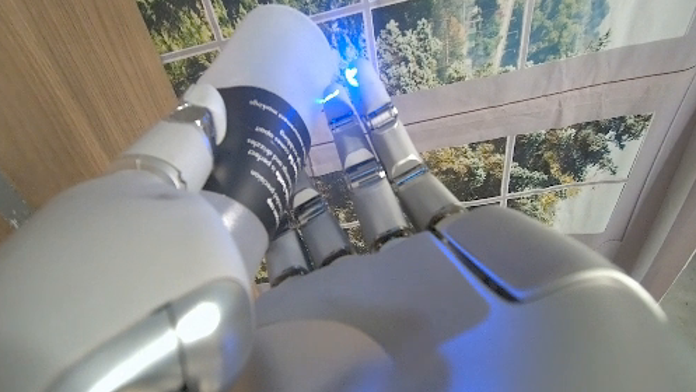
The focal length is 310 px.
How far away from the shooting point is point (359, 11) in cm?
39.3

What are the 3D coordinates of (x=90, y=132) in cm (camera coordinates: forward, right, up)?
(29.2, -25.2, 5.7)

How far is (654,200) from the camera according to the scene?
585 millimetres

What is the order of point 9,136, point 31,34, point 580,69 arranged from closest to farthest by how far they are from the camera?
point 9,136 < point 31,34 < point 580,69

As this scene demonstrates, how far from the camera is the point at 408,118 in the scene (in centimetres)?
47.8

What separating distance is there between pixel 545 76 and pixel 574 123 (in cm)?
9.9

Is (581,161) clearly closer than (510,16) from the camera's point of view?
No

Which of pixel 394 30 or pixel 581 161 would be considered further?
pixel 581 161

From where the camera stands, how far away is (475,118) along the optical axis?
0.481 m

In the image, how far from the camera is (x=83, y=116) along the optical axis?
28.6 centimetres

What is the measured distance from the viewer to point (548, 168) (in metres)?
0.539

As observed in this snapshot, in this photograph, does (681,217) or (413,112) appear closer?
(413,112)

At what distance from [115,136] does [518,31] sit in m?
0.498

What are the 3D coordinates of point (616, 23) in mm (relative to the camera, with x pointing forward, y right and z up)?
(410, 340, 202)

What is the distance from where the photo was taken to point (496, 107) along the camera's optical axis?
472 mm

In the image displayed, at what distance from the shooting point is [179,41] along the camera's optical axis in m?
0.407

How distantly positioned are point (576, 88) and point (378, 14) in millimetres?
302

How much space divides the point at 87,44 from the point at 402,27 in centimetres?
35.4

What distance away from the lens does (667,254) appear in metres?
0.649

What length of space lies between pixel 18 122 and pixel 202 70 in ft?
0.759

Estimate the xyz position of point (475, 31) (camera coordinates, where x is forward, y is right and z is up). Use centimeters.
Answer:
(41.0, 16.4, 19.7)

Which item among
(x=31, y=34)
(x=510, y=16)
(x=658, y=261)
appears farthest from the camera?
(x=658, y=261)

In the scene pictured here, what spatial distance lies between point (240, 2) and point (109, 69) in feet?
0.550
